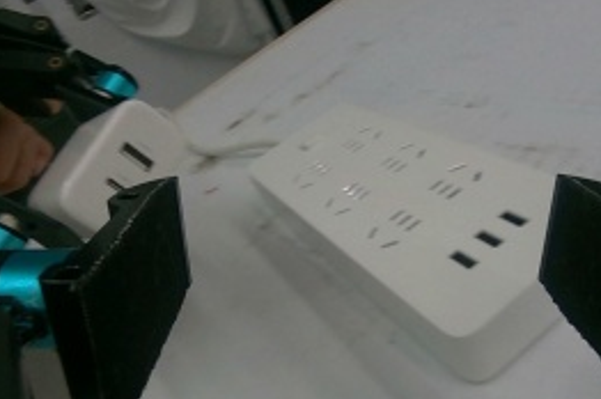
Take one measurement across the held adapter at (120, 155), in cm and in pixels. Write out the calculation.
True span ≈ 5.4 cm
Edges: (41, 212), (170, 120)
Span in the image = √((170 - 41)² + (212 - 120)²) = 158 px
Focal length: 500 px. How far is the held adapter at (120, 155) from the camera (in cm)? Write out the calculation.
Depth = focal length · true span / span in the image = 500 · 5.4 / 158 = 17.1 cm
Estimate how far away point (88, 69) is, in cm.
20.7
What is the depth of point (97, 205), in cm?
16.3
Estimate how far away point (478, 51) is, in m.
0.397
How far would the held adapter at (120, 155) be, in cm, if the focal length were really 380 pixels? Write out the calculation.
Depth = focal length · true span / span in the image = 380 · 5.4 / 158 = 13.0 cm
